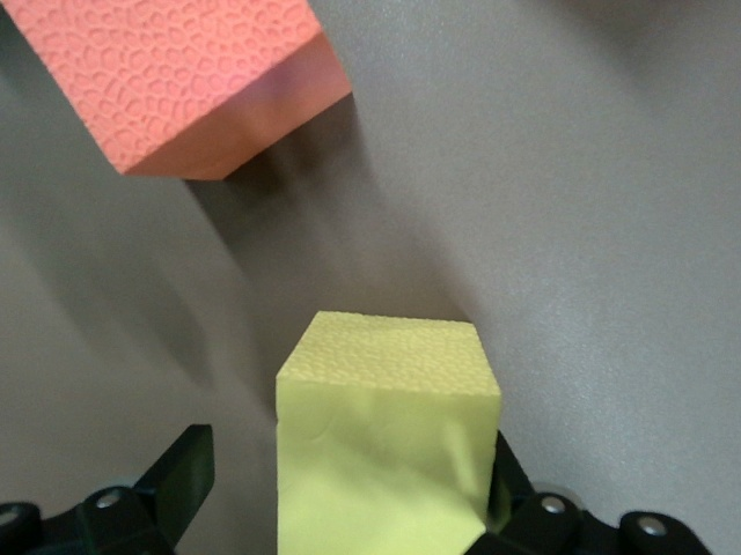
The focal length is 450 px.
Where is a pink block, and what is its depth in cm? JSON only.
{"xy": [183, 87], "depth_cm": 9.9}
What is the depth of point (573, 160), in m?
0.16
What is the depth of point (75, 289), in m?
0.18
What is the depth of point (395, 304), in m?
0.17
